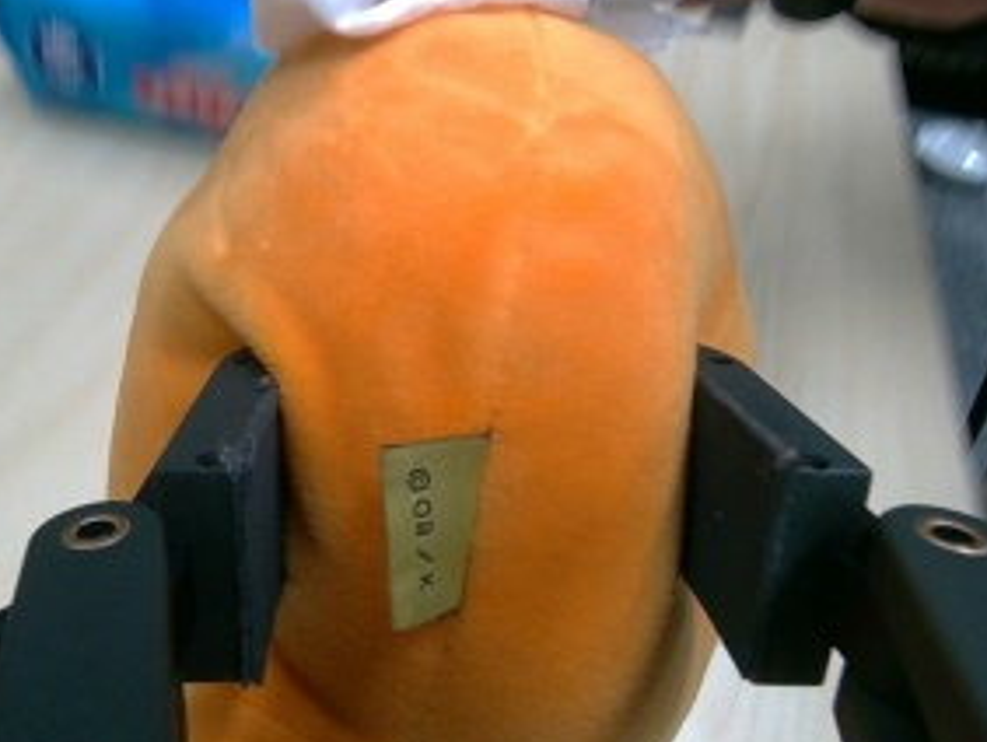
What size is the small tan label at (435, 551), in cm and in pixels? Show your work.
Physical size ≈ 1.9 cm
Edge pixels: (435, 442), (435, 617)
Size in the image = 617 - 442 = 175 px
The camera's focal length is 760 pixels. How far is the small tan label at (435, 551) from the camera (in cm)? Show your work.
Depth = focal length · physical size / size in the image = 760 · 1.9 / 175 = 8.3 cm
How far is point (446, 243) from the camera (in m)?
0.078
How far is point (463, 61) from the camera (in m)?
0.088
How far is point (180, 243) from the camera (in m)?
0.092
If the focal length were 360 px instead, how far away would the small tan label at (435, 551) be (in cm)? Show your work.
Depth = focal length · physical size / size in the image = 360 · 1.9 / 175 = 3.9 cm
